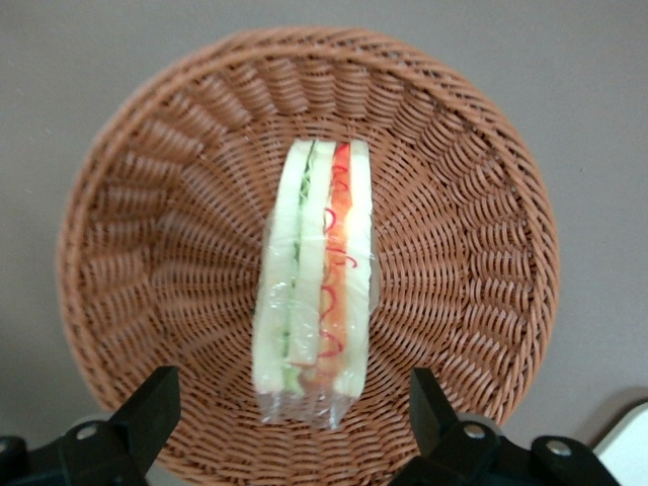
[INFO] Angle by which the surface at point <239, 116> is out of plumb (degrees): 35
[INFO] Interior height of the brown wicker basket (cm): 4.7
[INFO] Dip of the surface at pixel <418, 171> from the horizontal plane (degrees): 15
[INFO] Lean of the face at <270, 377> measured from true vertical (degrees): 57
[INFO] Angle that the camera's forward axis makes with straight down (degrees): 9
